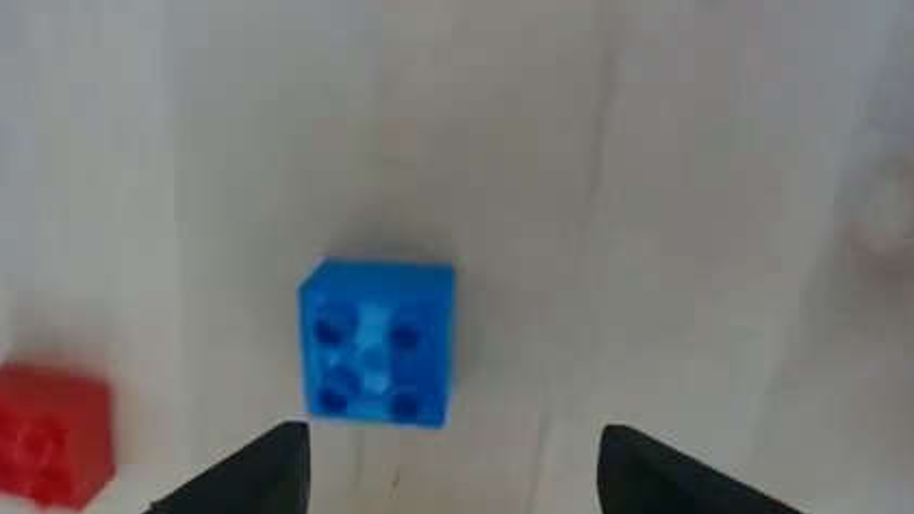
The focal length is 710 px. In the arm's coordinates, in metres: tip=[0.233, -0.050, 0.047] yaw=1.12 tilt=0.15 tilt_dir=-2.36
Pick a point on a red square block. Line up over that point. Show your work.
Red square block: pixel (37, 408)
Where the gripper would land: (469, 345)
Gap right in the image ≈ -0.109 m
Gap up in the image ≈ -0.018 m
Image right, in the arm's axes = (cos(yaw), sin(yaw)) = (cos(1.12), sin(1.12)) = (0.436, 0.900)
Image up, in the arm's axes = (-sin(yaw), cos(yaw)) = (-0.900, 0.436)
Move = gap right × image right + gap up × image up = -0.109 × (0.436, 0.900) + (-0.018) × (-0.900, 0.436) = (-0.031, -0.106) m
New position = tip + move = (0.233, -0.050) + (-0.031, -0.106) = (0.202, -0.156) m
Length of the move = √((-0.031)² + (-0.106)²) = 0.110 m
Lined up to begin with (within 0.02 m)? 0.110 ≥ 0.02, so no
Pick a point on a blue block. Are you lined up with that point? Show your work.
Blue block: pixel (374, 304)
Where the gripper would land: (469, 345)
Gap right in the image ≈ -0.019 m
Gap up in the image ≈ 0.015 m
Image right, in the arm's axes = (cos(yaw), sin(yaw)) = (cos(1.12), sin(1.12)) = (0.436, 0.900)
Image up, in the arm's axes = (-sin(yaw), cos(yaw)) = (-0.900, 0.436)
Move = gap right × image right + gap up × image up = -0.019 × (0.436, 0.900) + 0.015 × (-0.900, 0.436) = (-0.022, -0.011) m
New position = tip + move = (0.233, -0.050) + (-0.022, -0.011) = (0.211, -0.061) m
Length of the move = √((-0.022)² + (-0.011)²) = 0.025 m
Lined up (within 0.02 m)? 0.025 ≥ 0.02, so no
